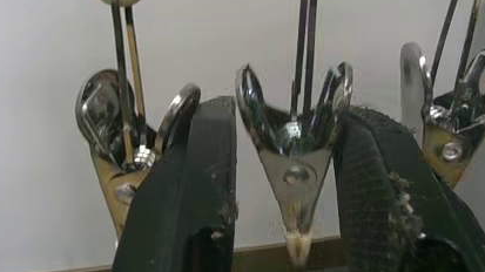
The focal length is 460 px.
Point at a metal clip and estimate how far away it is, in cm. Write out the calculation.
Position in the image: (289, 163)
Edge pixels: (247, 132), (350, 98)
Size in pixels = √((350 − 247)² + (132 − 98)²) = 108 px
Real size ≈ 2.2 cm
Depth = focal length × real size ÷ size in pixels = 460 × 2.2 ÷ 108 = 9.4 cm
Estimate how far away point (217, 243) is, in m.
0.061
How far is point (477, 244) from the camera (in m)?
0.064
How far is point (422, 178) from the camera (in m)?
0.073
